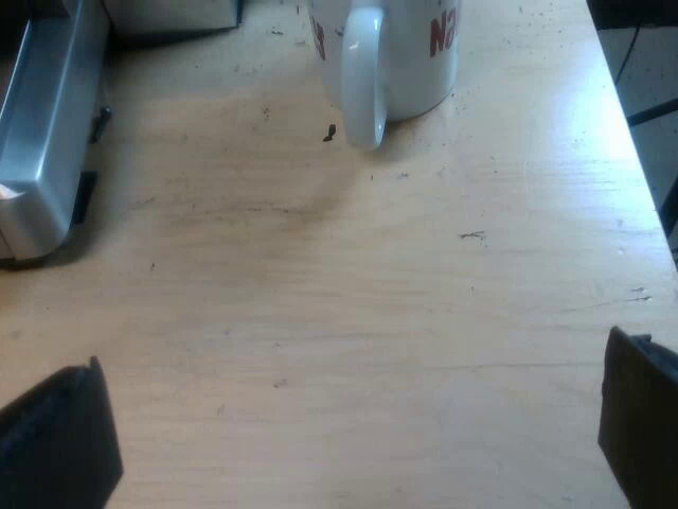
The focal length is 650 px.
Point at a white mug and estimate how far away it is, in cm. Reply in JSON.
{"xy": [387, 52], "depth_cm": 32.2}
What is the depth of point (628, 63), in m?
1.469
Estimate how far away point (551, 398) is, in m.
0.278
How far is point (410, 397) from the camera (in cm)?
28.5
